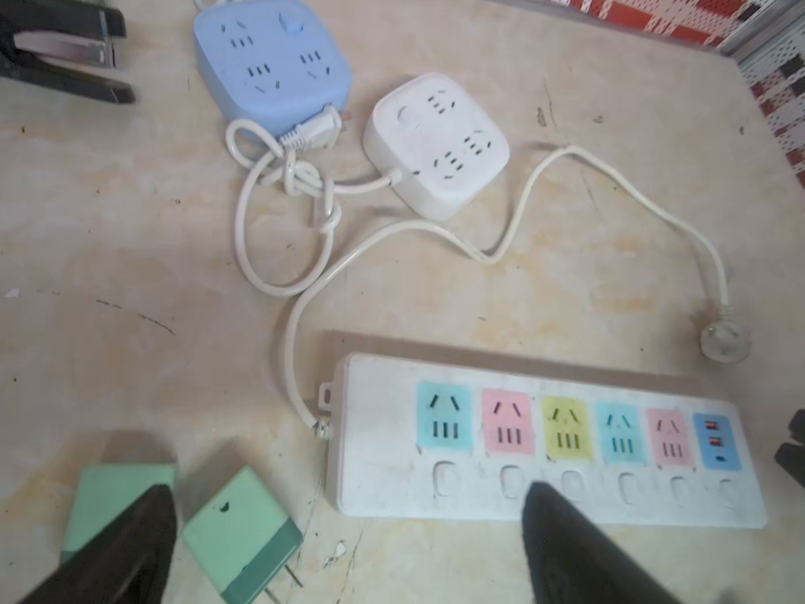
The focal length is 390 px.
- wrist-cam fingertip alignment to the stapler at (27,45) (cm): 19.2 to the left, 10.4 up
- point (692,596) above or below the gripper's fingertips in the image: below
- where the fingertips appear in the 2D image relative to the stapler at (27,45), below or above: below
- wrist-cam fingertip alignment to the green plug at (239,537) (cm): 5.0 to the left, 9.2 down
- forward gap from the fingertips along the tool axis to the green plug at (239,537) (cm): 5.3
